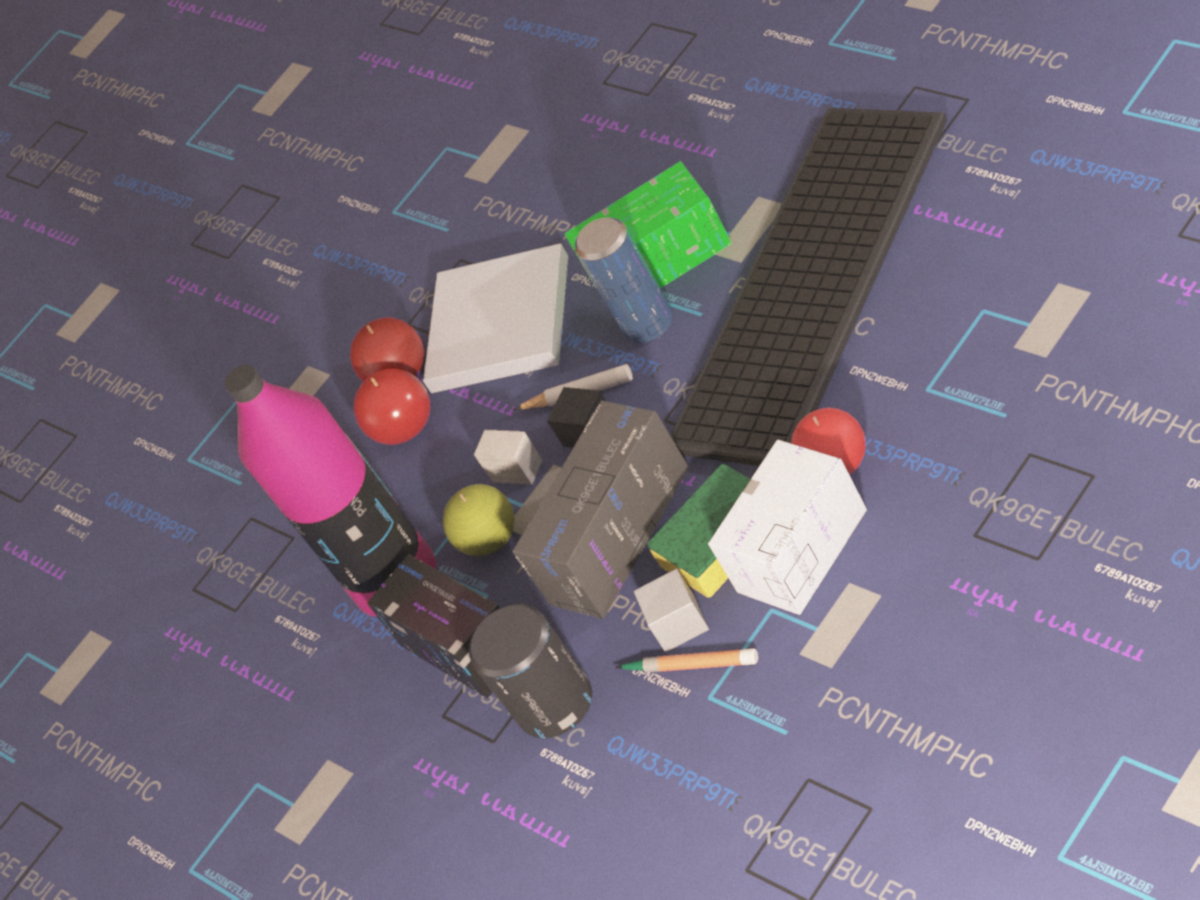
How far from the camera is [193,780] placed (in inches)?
91.00

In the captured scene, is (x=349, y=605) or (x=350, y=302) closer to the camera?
(x=349, y=605)

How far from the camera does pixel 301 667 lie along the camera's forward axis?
234.6 cm

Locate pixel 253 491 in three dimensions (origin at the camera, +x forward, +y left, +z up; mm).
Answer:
(2518, 351, -42)

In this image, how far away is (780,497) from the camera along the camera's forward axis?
2146 millimetres

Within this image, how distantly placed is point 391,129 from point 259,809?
34.36 inches

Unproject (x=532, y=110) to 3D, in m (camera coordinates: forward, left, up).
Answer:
(2.717, 0.074, 0.372)

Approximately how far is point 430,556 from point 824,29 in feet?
2.373

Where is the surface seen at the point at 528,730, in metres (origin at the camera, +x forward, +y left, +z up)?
(2.178, 0.063, -0.246)

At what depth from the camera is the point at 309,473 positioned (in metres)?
2.188

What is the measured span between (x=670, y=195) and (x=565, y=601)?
0.446 metres

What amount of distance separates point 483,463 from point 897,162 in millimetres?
502

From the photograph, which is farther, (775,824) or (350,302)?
(350,302)

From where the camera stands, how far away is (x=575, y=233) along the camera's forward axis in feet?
8.086

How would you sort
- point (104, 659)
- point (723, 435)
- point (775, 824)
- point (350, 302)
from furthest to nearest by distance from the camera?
point (350, 302) > point (104, 659) > point (723, 435) > point (775, 824)

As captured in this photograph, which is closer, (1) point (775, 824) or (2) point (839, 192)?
(1) point (775, 824)

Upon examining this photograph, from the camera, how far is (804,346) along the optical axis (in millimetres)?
2327

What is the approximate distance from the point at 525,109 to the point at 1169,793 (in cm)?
115.1

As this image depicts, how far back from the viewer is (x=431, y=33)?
287.2 cm

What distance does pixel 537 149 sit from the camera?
2.674 metres

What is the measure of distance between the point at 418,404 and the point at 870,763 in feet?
2.105

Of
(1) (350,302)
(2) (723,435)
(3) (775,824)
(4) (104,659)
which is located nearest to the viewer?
(3) (775,824)

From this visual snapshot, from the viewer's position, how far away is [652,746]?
2135 millimetres
